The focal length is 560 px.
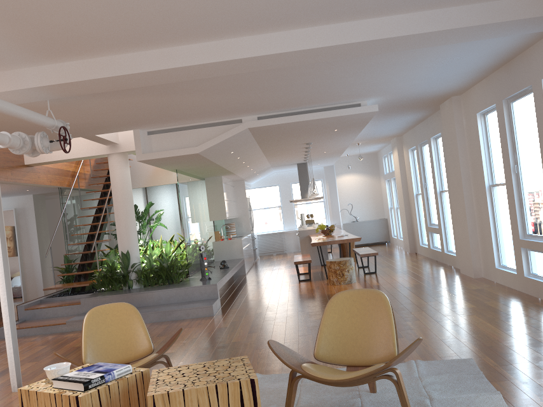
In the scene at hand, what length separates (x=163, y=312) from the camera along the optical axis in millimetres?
7762

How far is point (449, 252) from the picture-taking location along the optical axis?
33.8 ft

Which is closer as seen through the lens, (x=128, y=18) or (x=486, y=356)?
(x=128, y=18)

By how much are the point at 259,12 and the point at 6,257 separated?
125 inches

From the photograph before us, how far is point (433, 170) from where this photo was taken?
34.5 feet

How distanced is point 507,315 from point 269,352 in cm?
246

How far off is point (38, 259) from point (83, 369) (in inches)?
397

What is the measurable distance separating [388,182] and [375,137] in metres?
3.64

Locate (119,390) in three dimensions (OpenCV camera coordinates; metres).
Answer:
(-0.83, 1.02, 3.04)

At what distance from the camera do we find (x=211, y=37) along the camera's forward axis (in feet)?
15.0

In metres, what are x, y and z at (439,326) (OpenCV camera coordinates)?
(1.67, 1.23, 5.66)

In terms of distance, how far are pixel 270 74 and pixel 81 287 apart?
6649 millimetres

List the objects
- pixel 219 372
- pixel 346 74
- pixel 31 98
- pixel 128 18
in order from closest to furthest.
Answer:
1. pixel 219 372
2. pixel 128 18
3. pixel 31 98
4. pixel 346 74

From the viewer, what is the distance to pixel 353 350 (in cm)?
368

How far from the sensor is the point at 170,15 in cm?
398

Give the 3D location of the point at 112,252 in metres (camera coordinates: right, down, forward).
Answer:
(-2.66, 0.83, 9.38)

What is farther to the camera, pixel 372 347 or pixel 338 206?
pixel 338 206

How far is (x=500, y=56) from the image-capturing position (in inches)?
244

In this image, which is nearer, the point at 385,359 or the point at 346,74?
the point at 385,359

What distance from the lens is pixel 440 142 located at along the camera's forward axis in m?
10.3

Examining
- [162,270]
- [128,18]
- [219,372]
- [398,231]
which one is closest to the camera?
[219,372]

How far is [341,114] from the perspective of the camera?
776 cm

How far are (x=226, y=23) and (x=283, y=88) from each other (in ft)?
7.15
